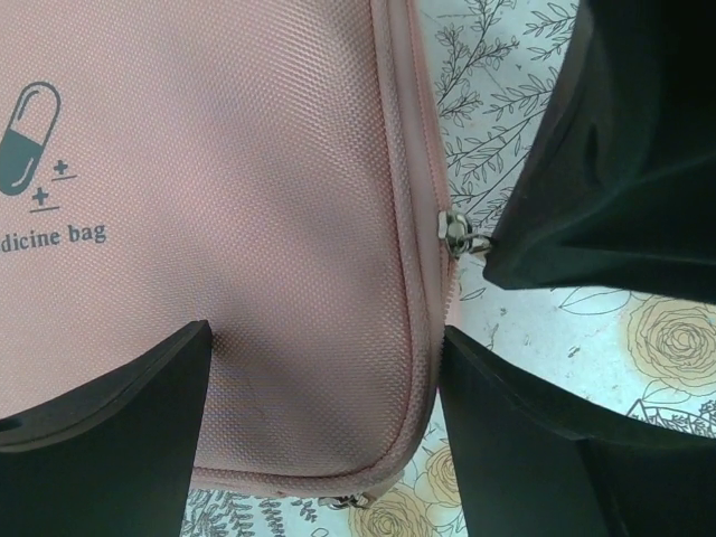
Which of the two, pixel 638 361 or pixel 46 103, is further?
pixel 638 361

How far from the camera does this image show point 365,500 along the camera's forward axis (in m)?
0.22

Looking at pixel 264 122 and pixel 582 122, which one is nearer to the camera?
pixel 582 122

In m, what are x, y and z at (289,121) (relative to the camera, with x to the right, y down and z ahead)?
(-0.018, -0.039, 0.127)

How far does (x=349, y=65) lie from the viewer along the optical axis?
12.2 cm

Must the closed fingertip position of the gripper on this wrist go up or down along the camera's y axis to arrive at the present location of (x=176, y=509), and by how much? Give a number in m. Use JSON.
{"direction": "down", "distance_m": 0.037}

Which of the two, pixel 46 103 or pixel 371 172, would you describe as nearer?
pixel 371 172

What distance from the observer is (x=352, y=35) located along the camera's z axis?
0.12 meters

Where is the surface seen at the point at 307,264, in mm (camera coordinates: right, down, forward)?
(-14, -1, 128)

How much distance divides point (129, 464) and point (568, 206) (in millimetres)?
89

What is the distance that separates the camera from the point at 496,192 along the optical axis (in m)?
0.21

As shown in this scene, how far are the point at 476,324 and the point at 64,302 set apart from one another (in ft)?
0.52

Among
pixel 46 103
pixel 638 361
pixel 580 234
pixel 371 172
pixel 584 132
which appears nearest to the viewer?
pixel 584 132

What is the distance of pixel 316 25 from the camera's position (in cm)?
12.4

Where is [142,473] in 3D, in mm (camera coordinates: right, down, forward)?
(-42, 40, 91)

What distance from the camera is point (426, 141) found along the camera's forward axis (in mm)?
126

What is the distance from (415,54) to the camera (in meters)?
0.13

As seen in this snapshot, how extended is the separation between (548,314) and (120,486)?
0.561 feet

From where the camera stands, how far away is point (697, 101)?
2.14 inches

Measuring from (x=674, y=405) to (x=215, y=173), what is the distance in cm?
18.8

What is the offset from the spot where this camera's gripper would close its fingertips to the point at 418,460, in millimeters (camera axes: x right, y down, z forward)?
(37, 66, 68)

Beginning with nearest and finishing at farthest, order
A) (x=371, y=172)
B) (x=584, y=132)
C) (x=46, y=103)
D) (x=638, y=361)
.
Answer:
1. (x=584, y=132)
2. (x=371, y=172)
3. (x=46, y=103)
4. (x=638, y=361)

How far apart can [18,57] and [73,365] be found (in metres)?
0.10

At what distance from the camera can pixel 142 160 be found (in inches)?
5.58

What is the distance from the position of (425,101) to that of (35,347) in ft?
0.48

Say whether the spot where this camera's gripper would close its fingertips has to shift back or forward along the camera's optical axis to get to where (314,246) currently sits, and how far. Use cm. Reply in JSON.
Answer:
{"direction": "back", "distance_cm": 2.2}

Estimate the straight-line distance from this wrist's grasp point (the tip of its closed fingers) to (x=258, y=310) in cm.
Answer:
2.5
